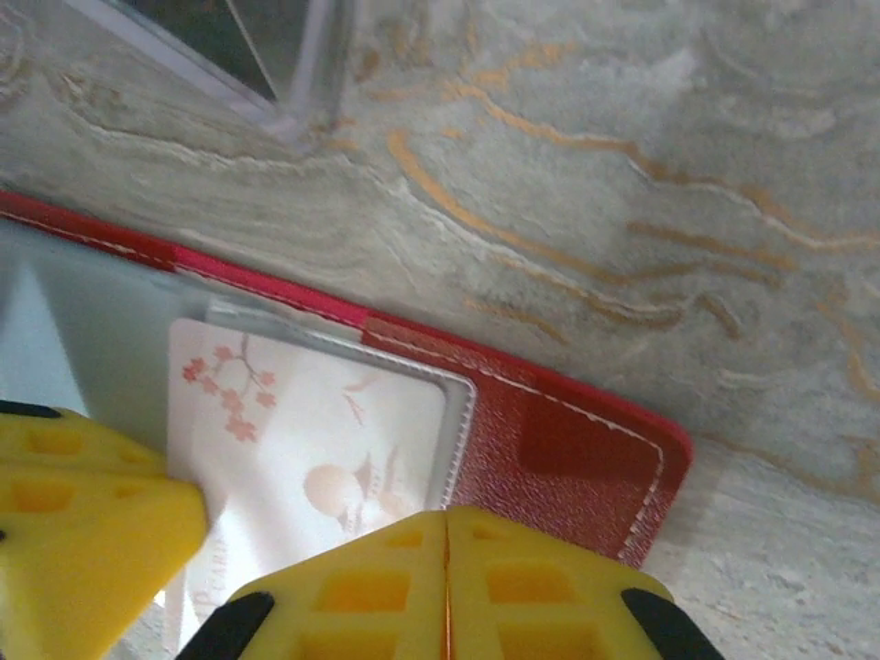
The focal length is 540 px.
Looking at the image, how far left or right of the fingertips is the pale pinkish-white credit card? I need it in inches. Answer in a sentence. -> Seen from the wrist camera, the pale pinkish-white credit card is offset from the fingertips by 1.1 inches to the left.
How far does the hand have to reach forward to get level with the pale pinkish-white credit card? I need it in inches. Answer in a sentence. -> The forward offset of the pale pinkish-white credit card from the gripper's fingertips along the approach axis is 0.7 inches.
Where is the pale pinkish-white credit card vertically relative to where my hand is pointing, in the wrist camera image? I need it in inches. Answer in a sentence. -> The up/down offset of the pale pinkish-white credit card from the tool axis, in the end effector's frame, is 0.2 inches up.
